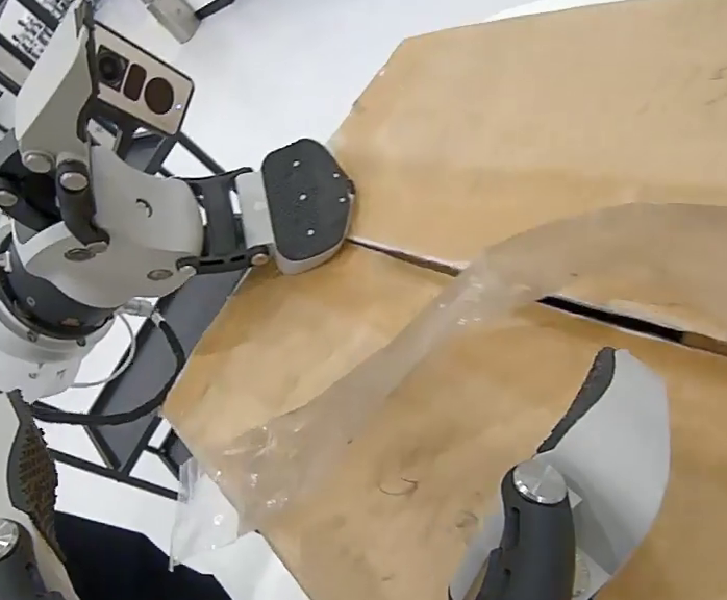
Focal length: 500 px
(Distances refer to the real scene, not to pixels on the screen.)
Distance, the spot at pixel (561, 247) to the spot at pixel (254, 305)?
~14.6 centimetres
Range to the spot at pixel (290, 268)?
~23.0 centimetres
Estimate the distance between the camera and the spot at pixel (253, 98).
~282.4 centimetres
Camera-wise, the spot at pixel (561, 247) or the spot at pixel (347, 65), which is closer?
The spot at pixel (561, 247)
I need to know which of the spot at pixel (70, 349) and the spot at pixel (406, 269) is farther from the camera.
The spot at pixel (70, 349)
